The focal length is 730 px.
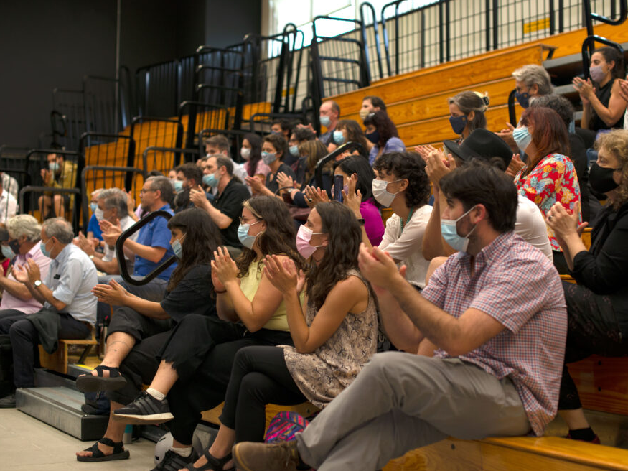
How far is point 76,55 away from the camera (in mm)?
12812

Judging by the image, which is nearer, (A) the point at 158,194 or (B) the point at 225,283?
(B) the point at 225,283

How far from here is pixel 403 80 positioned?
7.40 meters

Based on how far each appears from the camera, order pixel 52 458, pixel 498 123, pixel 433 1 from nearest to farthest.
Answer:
pixel 52 458, pixel 498 123, pixel 433 1

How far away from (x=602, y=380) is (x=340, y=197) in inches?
78.4

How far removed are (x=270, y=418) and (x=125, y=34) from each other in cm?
1132

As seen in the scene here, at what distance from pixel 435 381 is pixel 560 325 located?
1.41 ft

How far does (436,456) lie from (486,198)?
876 millimetres

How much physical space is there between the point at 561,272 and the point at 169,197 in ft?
10.6

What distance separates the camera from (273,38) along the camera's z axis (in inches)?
360

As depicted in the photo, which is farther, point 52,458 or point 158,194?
point 158,194

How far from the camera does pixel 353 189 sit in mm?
3781

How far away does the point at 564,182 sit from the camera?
10.7 ft

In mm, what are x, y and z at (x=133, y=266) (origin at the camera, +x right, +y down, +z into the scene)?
(-1340, 227, 5446)

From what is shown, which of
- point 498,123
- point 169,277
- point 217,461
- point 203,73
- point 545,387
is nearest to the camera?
point 545,387

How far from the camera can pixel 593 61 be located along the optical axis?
16.2ft

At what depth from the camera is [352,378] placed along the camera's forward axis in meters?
2.81

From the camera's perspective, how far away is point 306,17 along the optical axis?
38.0ft

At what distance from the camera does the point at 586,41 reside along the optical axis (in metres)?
5.20

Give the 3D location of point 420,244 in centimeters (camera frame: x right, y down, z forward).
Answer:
(49, 4, 335)

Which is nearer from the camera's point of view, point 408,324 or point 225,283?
point 408,324

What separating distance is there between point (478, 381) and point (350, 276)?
0.80 meters

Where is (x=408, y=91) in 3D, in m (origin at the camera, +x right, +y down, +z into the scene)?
(0.96, -1.45, 7.33)
